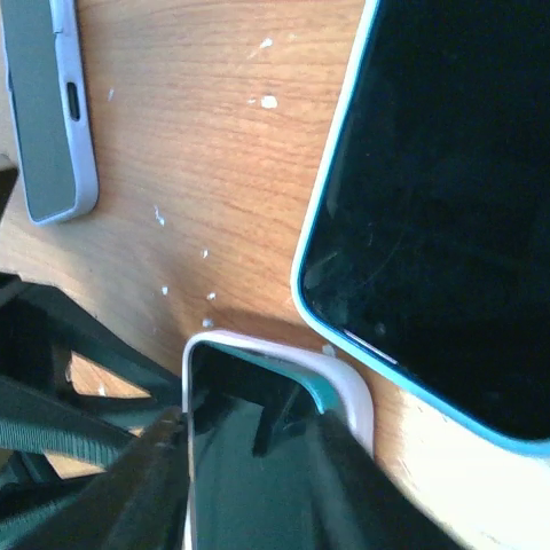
<question>How much left-right adjustment before the fingers are lined up with the phone at pixel (46,86)?</question>
<answer>Left by 4.2 inches</answer>
<question>Tell me how far into the scene the phone at pixel (46,86) sits, measured from the camera.</question>
<answer>9.1 inches</answer>
